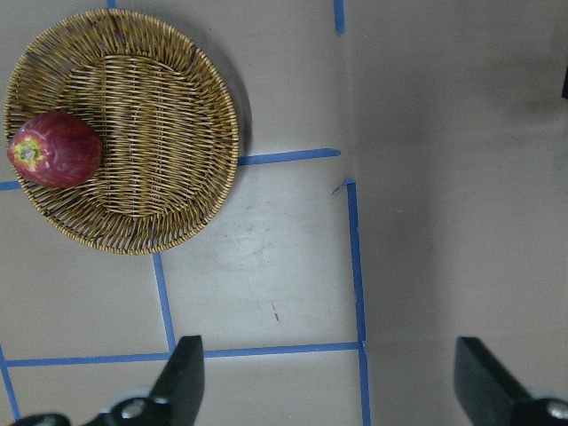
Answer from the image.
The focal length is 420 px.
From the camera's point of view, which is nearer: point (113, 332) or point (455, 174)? Point (455, 174).
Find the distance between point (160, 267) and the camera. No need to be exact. 49 centimetres.
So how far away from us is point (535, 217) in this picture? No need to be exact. 45 centimetres.
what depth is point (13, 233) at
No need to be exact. 49 centimetres.
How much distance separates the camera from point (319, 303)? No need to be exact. 49 centimetres.
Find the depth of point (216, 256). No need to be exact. 48 centimetres.
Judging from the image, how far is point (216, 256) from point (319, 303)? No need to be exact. 13 centimetres.
